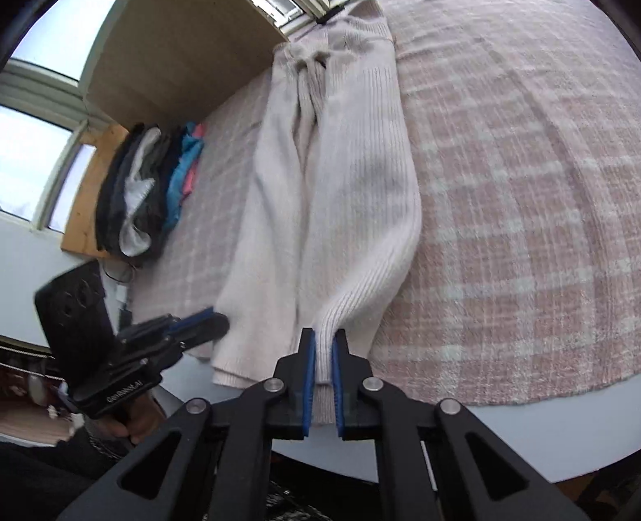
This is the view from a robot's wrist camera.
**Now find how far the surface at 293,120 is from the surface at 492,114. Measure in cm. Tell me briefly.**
I get 19.4 cm.

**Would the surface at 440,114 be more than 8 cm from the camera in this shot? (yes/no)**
Yes

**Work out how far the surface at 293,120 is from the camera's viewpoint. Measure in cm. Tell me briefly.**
24.1 cm, roughly.

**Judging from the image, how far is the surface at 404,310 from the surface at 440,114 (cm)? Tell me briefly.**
That's roughly 16.1 cm.

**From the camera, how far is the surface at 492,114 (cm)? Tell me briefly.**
It's about 14.0 cm away.

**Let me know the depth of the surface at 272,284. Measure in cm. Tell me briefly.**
Roughly 18.7 cm from the viewpoint.

